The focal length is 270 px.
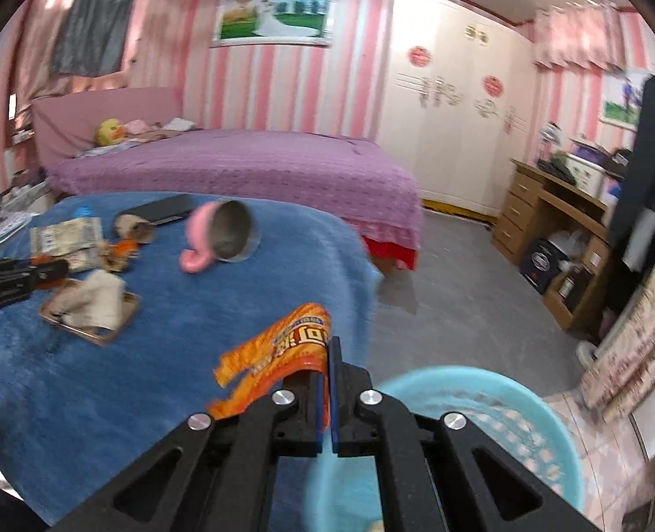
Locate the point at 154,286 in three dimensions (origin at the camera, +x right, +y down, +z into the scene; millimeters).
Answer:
(-202, 22, 270)

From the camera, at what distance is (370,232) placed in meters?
1.064

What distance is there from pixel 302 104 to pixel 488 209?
2215 mm

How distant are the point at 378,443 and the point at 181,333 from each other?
0.714 ft

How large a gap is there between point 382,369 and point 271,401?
827 millimetres

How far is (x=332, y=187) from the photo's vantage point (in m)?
0.991

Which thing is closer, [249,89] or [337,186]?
[337,186]

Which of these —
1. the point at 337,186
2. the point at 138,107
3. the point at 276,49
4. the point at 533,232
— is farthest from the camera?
the point at 276,49

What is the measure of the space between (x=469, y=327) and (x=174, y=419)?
116.6 cm

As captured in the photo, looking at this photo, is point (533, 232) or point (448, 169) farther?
point (448, 169)

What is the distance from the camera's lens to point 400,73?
1.814m

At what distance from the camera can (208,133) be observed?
6.811 ft

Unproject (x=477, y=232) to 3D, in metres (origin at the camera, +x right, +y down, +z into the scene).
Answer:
(1.319, -0.304, 2.125)

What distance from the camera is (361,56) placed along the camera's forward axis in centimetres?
220.2

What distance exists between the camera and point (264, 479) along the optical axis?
4.6 centimetres

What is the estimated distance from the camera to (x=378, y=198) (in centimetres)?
100.0

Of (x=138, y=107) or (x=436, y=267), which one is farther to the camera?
(x=138, y=107)

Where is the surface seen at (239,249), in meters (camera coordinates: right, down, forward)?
(-0.114, -0.022, 0.340)

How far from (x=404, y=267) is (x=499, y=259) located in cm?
111.0

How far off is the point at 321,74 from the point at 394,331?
2647 mm

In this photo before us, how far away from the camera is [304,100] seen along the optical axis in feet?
8.174

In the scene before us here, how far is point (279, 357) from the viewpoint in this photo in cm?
11.2

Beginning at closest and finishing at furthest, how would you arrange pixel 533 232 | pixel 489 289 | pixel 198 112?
1. pixel 489 289
2. pixel 533 232
3. pixel 198 112
